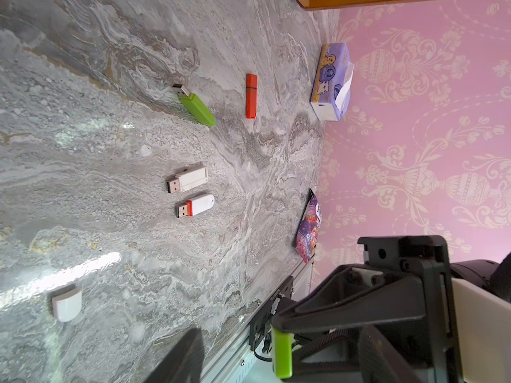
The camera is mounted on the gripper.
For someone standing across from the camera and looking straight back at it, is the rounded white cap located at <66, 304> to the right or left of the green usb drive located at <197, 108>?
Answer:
Right
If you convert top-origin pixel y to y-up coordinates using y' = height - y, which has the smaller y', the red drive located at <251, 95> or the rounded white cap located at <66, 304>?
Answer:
The rounded white cap
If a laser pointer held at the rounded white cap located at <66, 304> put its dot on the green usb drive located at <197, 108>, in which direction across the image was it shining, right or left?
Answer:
Right
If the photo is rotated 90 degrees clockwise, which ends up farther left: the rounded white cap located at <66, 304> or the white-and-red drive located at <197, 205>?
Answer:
The rounded white cap
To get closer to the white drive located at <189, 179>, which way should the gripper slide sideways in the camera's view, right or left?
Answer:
Left
